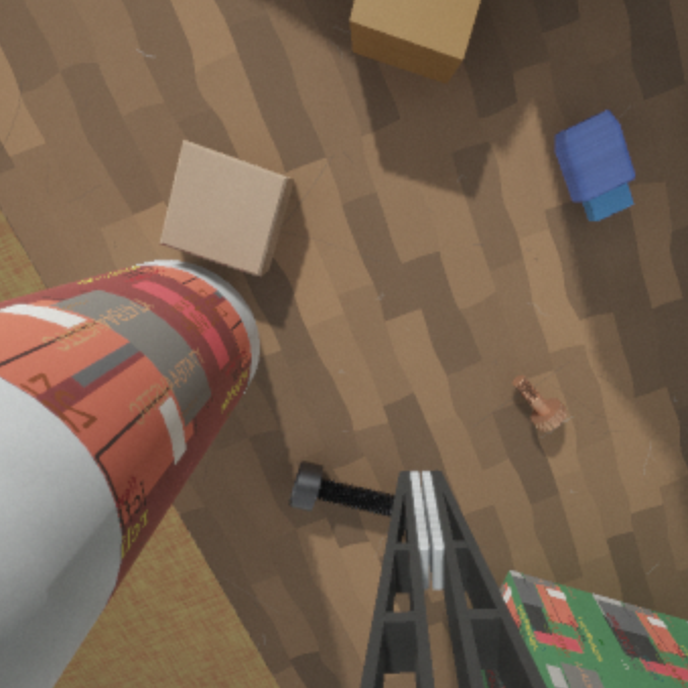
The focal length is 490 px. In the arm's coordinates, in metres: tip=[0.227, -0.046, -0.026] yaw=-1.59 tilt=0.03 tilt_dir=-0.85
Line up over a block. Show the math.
Block: pixel (226, 210)
Spot straight below the gripper: (402, 392)
Offset right in the picture ≈ -0.060 m
Offset up in the picture ≈ 0.075 m
Picture right, in the arm's axes = (cos(yaw), sin(yaw)) = (cos(-1.59), sin(-1.59)) = (-0.019, -1.000)
Picture up, in the arm's axes = (-sin(yaw), cos(yaw)) = (1.000, -0.019)
Move = offset right · picture right + offset up · picture up = -0.060 · (-0.019, -1.000) + 0.075 · (1.000, -0.019) = (0.076, 0.059) m
New position = tip + move = (0.227, -0.046) + (0.076, 0.059) = (0.303, 0.013) m
Distance to move = √(0.076² + 0.059²) = 0.096 m
Lined up to begin with (within 0.02 m)? 0.096 ≥ 0.02, so no
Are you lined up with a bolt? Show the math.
Bolt: pixel (335, 492)
Spot straight below the gripper: (402, 392)
Offset right in the picture ≈ -0.028 m
Offset up in the picture ≈ -0.039 m
Picture right, in the arm's axes = (cos(yaw), sin(yaw)) = (cos(-1.59), sin(-1.59)) = (-0.019, -1.000)
Picture up, in the arm's axes = (-sin(yaw), cos(yaw)) = (1.000, -0.019)
Move = offset right · picture right + offset up · picture up = -0.028 · (-0.019, -1.000) + (-0.039) · (1.000, -0.019) = (-0.038, 0.029) m
New position = tip + move = (0.227, -0.046) + (-0.038, 0.029) = (0.189, -0.017) m
Distance to move = √((-0.038)² + 0.029²) = 0.048 m
Lined up (within 0.02 m)? 0.048 ≥ 0.02, so no
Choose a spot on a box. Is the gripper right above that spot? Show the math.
Box: pixel (630, 662)
Spot straight below the gripper: (402, 392)
Offset right in the picture ≈ 0.091 m
Offset up in the picture ≈ -0.106 m
Picture right, in the arm's axes = (cos(yaw), sin(yaw)) = (cos(-1.59), sin(-1.59)) = (-0.019, -1.000)
Picture up, in the arm's axes = (-sin(yaw), cos(yaw)) = (1.000, -0.019)
Move = offset right · picture right + offset up · picture up = 0.091 · (-0.019, -1.000) + (-0.106) · (1.000, -0.019) = (-0.108, -0.089) m
New position = tip + move = (0.227, -0.046) + (-0.108, -0.089) = (0.119, -0.135) m
Distance to move = √((-0.108)² + (-0.089)²) = 0.140 m
Lined up (within 0.02 m)? 0.140 ≥ 0.02, so no
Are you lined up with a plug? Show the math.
Plug: pixel (595, 165)
Spot straight below the gripper: (402, 392)
Offset right in the picture ≈ 0.067 m
Offset up in the picture ≈ 0.088 m
Picture right, in the arm's axes = (cos(yaw), sin(yaw)) = (cos(-1.59), sin(-1.59)) = (-0.019, -1.000)
Picture up, in the arm's axes = (-sin(yaw), cos(yaw)) = (1.000, -0.019)
Move = offset right · picture right + offset up · picture up = 0.067 · (-0.019, -1.000) + 0.088 · (1.000, -0.019) = (0.087, -0.069) m
New position = tip + move = (0.227, -0.046) + (0.087, -0.069) = (0.314, -0.115) m
Distance to move = √(0.087² + (-0.069)²) = 0.111 m
Lined up (within 0.02 m)? 0.111 ≥ 0.02, so no
